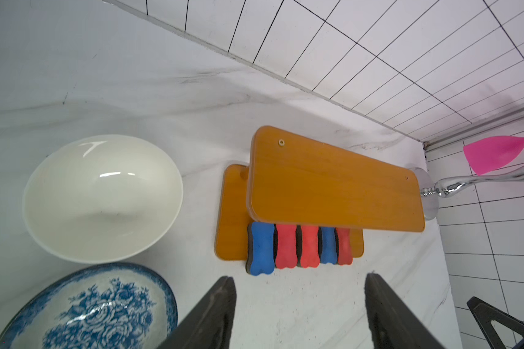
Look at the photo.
You're trying to reach the white bowl at [102, 198]. Move left or right? Reply in plain English. Compared with the jaws, the white bowl at [102, 198] is off to the left.
how far is the white bowl at [102, 198] in front of gripper along the direction its pointing
Measure in millimetres. Reply in plain English. The approach depth from the fingertips to the white bowl at [102, 198] is about 138 millimeters.
